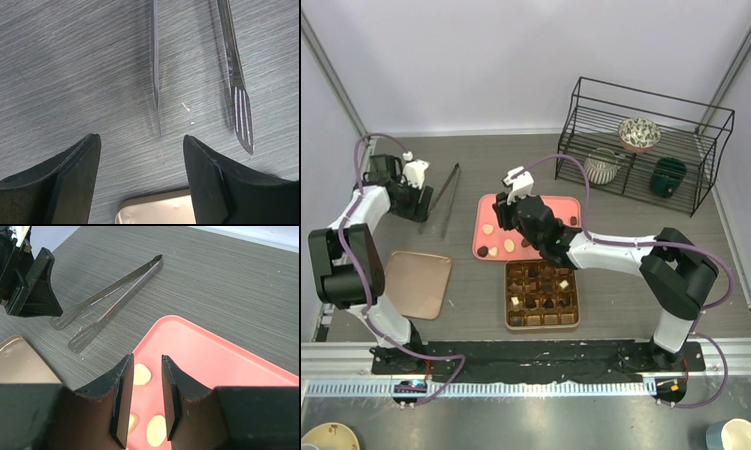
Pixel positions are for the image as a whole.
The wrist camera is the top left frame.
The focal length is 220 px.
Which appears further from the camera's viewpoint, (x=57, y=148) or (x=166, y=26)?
(x=57, y=148)

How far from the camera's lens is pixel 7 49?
0.18m

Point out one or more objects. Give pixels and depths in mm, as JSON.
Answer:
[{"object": "grey counter", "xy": [52, 63], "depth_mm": 187}]

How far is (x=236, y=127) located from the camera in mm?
203

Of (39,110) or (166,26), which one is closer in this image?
(166,26)

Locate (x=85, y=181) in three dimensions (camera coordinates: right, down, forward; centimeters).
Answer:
(-3.5, 3.8, 11.6)

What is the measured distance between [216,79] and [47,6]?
0.15 meters

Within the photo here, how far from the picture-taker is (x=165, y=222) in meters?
0.24

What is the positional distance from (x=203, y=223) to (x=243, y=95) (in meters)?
0.13

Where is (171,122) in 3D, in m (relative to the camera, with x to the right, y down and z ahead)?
(0.020, 0.010, 0.203)

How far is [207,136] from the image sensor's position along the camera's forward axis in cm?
20.7

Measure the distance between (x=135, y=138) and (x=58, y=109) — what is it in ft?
0.26

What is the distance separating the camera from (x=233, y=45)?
0.18 metres

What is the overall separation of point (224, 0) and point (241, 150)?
136 mm

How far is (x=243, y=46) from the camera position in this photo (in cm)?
18.0

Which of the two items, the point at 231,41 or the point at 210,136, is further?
the point at 210,136

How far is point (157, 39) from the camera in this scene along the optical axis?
179 mm

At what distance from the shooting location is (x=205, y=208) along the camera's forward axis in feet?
0.33
